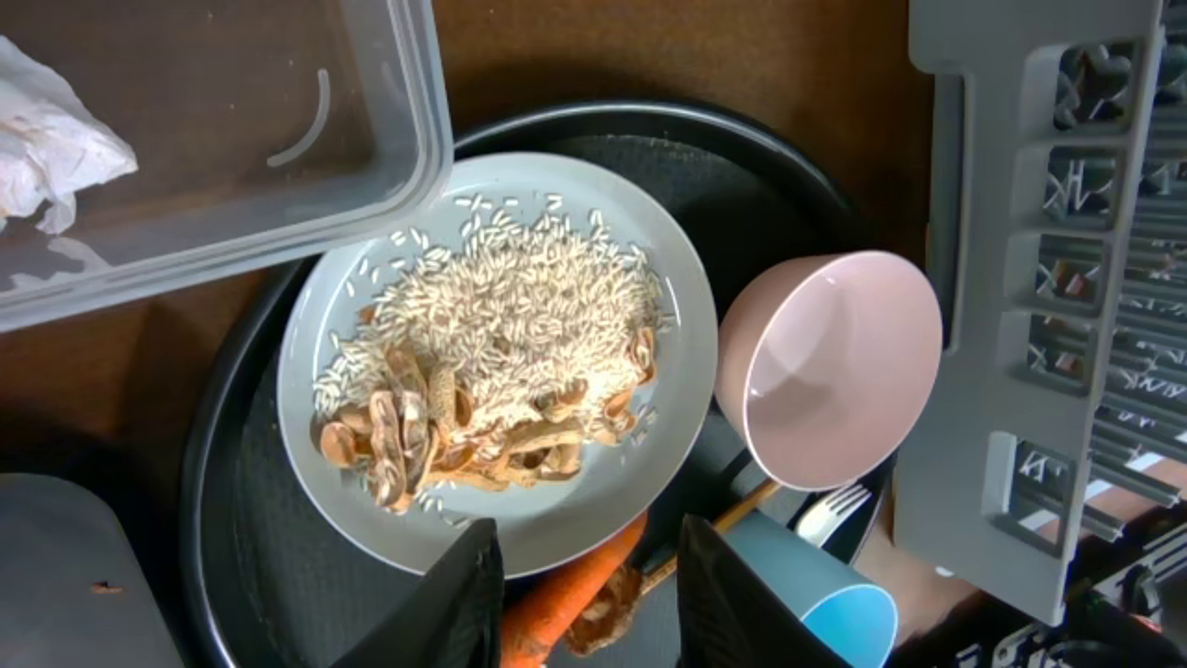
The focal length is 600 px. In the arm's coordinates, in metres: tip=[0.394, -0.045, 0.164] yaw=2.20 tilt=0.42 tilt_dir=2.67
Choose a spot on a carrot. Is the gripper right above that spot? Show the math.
Carrot: pixel (585, 592)
Going straight down, the gripper lands at: (445, 318)
Gap right in the image: about 0.059 m
Gap up in the image: about -0.142 m
Image right, in the arm's axes = (cos(yaw), sin(yaw)) = (cos(2.20), sin(2.20)) = (-0.589, 0.808)
Image up, in the arm's axes = (-sin(yaw), cos(yaw)) = (-0.808, -0.589)
Move = gap right * image right + gap up * image up = 0.059 * (-0.589, 0.808) + (-0.142) * (-0.808, -0.589) = (0.080, 0.131) m
Goal = tip + move = (0.394, -0.045) + (0.080, 0.131) = (0.474, 0.086) m
Distance to move = sqrt(0.080^2 + 0.131^2) = 0.153 m
Lined up (within 0.02 m)? 0.153 >= 0.02, so no
